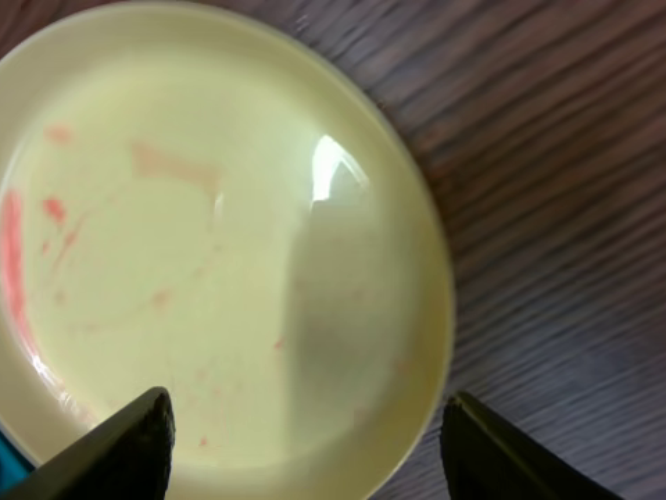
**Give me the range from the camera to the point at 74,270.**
~17 cm

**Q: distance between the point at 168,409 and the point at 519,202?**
~11 cm

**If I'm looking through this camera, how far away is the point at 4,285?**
~17 cm

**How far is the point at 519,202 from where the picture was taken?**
~14 cm

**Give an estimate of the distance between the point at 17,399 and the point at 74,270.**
~6 cm

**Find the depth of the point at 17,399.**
~17 cm

